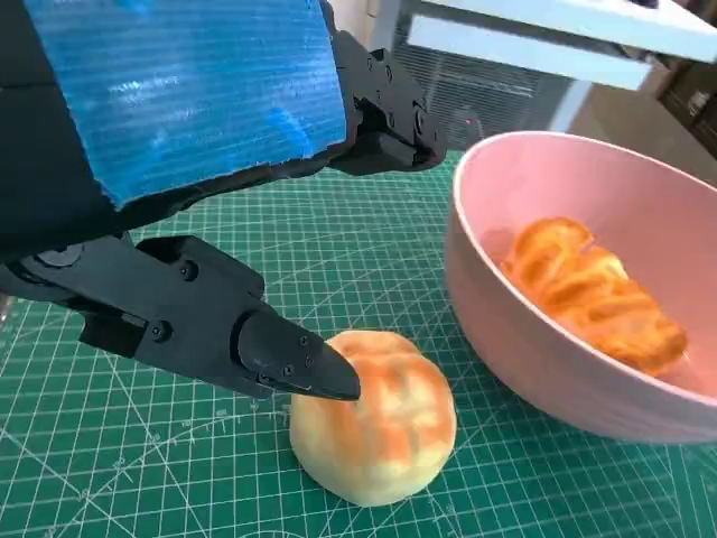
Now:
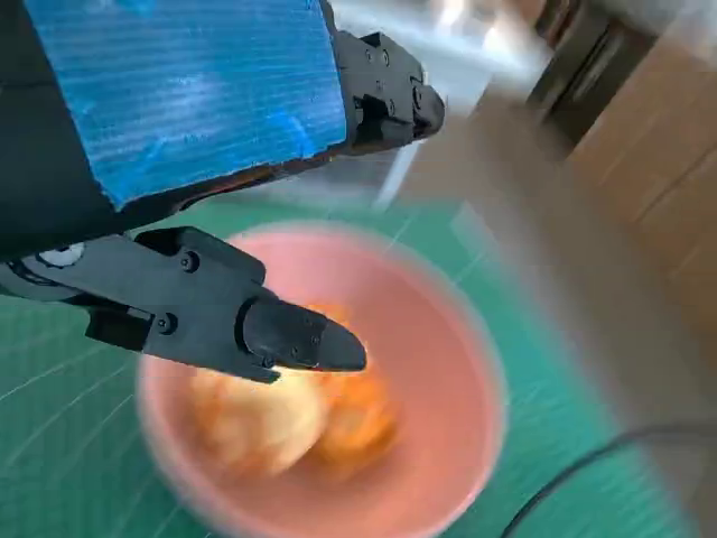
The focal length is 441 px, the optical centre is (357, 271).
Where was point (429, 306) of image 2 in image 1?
[711, 208]
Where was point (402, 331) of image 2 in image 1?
[669, 242]
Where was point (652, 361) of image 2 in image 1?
out of view
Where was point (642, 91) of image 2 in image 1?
out of view
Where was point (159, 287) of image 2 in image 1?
on the gripper
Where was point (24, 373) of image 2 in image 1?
[290, 266]
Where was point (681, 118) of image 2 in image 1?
out of view
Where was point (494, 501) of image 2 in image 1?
out of view
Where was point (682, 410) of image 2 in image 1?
out of view
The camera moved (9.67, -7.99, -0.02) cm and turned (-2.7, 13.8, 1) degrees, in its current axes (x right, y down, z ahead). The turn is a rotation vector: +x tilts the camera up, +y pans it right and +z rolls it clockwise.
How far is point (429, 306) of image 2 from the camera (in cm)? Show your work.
Match in image 1: (711, 208)
Lens distortion: small
Corrected for the turn = (711, 208) rotated by (2.7, -13.8, -1) degrees = (563, 192)
Shift in x = 563 − 429 = 134 px
Pixels from centre = 563 − 357 = 206 px
Depth = (focal length × move right − pixels from centre × move ahead) / shift = (441 × 9.67 − 206 × (-0.02)) / 134 = (4264.47 − (-4.12)) / 134 = 4268.59 / 134 = 31.9 cm
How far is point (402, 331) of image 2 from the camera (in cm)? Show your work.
Match in image 1: (669, 242)
Lens distortion: small
Corrected for the turn = (669, 242) rotated by (2.7, -13.8, -1) degrees = (531, 222)
Shift in x = 531 − 402 = 129 px
Pixels from centre = 531 − 357 = 174 px
Depth = (focal length × move right − pixels from centre × move ahead) / shift = (441 × 9.67 − 174 × (-0.02)) / 129 = (4264.47 − (-3.48)) / 129 = 4267.95 / 129 = 33.1 cm
